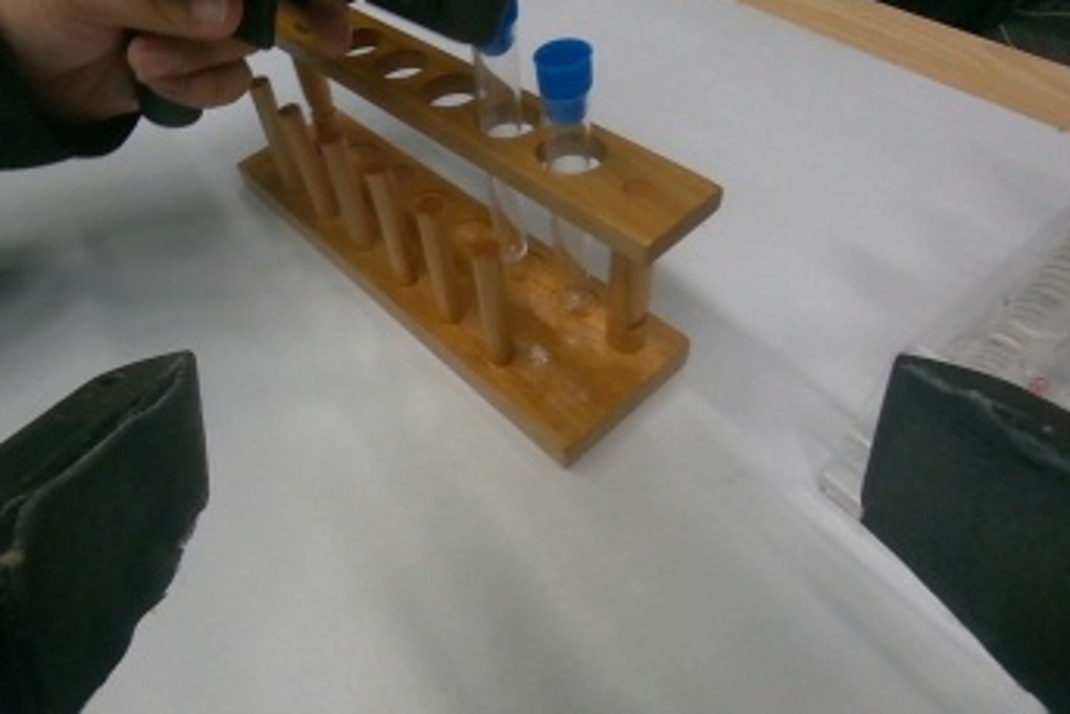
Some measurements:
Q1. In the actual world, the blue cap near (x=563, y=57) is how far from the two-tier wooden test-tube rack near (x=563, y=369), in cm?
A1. 11.0 cm

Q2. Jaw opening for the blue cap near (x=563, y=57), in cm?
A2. 1.5 cm

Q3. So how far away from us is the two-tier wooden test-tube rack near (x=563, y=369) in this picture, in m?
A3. 0.251 m

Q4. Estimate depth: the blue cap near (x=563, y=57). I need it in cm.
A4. 18.7 cm

